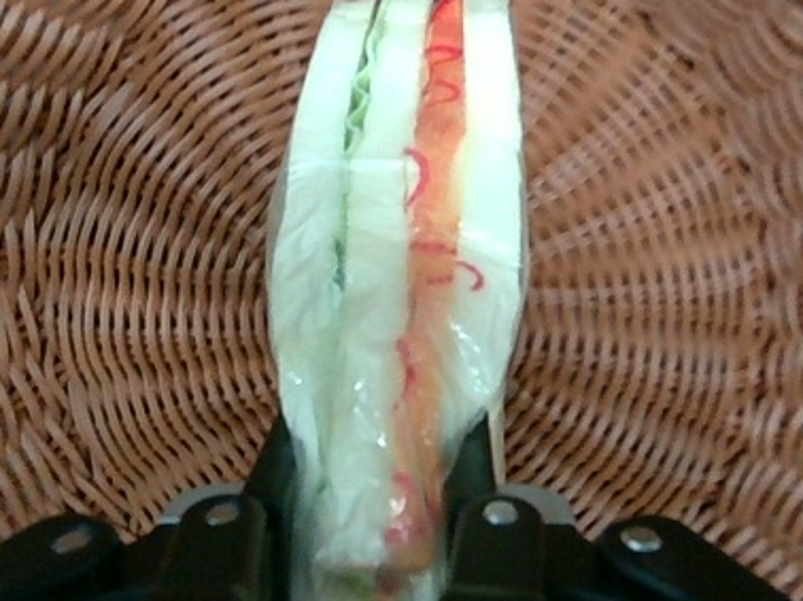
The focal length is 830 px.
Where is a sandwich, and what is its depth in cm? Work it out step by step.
Position in the image: (400, 281)
Edges: (270, 331), (517, 331)
Apparent size = 517 - 270 = 247 px
Real size: about 4.4 cm
Depth = focal length * real size / apparent size = 830 * 4.4 / 247 = 14.8 cm
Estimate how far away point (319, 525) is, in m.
0.135
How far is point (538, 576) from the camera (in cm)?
10.2
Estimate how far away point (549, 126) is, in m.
0.234
